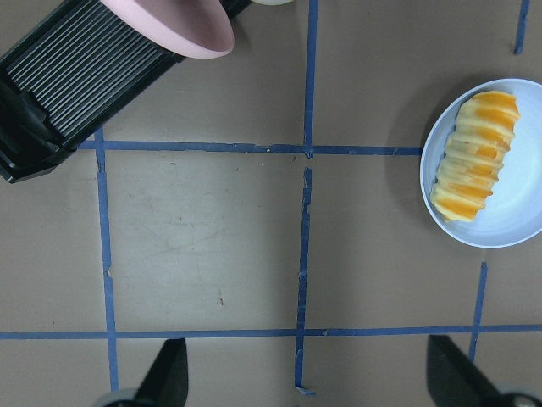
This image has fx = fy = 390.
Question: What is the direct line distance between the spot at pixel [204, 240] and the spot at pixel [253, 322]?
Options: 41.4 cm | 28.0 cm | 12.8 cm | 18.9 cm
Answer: 12.8 cm

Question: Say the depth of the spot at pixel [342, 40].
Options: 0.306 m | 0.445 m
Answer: 0.445 m

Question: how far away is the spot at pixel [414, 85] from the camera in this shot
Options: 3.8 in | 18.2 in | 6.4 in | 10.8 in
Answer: 18.2 in

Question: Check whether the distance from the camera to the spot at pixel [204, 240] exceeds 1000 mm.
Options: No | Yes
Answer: No

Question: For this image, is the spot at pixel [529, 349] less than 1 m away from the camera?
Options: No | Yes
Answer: Yes

